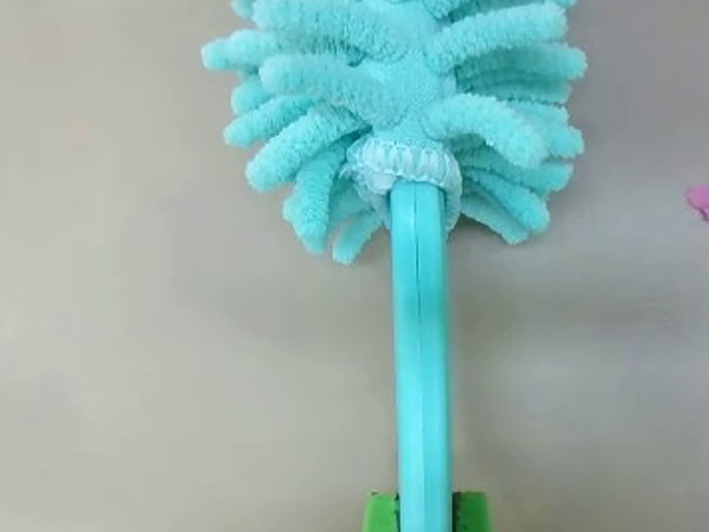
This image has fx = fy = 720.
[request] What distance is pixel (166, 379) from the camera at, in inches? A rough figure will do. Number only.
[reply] 9
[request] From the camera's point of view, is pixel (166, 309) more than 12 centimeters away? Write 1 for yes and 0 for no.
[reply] 1
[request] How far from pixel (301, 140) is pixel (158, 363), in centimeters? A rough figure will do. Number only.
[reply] 13
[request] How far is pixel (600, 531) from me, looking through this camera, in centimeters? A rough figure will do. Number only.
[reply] 19
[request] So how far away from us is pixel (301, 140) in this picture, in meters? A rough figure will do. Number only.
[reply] 0.13
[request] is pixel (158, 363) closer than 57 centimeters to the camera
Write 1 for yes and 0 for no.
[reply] 1
